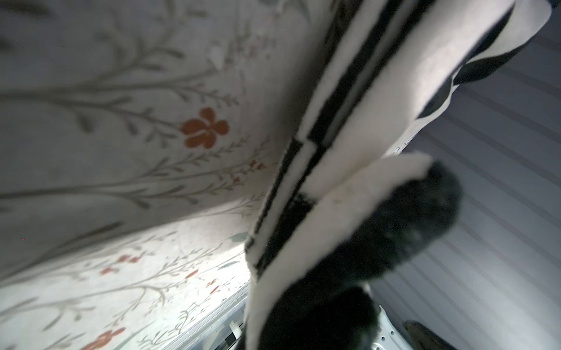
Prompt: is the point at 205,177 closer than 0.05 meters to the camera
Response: Nope.

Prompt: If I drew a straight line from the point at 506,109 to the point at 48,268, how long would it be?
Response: 652 millimeters.

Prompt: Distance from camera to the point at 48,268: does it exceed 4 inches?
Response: Nope.

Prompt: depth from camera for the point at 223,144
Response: 66 millimeters.

